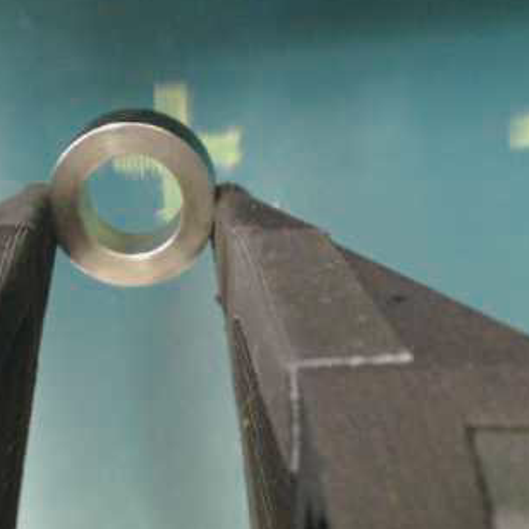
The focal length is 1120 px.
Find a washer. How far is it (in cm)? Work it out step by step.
Pixel: (124, 258)
Opposite edges: (50, 198), (213, 198)
Size in pixels = 213 − 50 = 163 px
Actual size ≈ 2.2 cm
Depth = focal length × actual size / size in pixels = 1120 × 2.2 / 163 = 15.1 cm
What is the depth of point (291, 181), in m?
0.205
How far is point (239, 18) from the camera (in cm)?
19.6
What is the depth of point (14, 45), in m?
0.200
